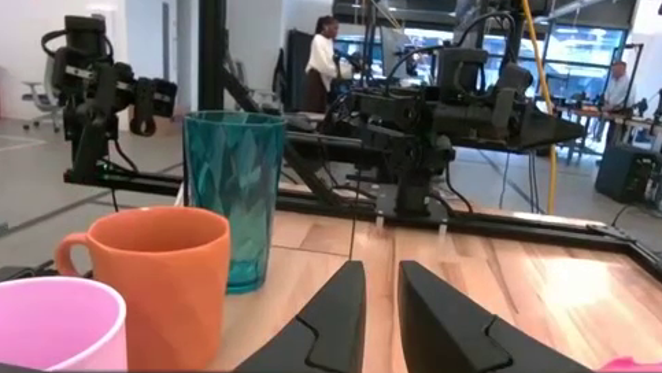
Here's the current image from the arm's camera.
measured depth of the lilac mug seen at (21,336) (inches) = 8.8
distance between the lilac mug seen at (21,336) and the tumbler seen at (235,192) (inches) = 7.5
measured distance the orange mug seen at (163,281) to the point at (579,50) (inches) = 243.9
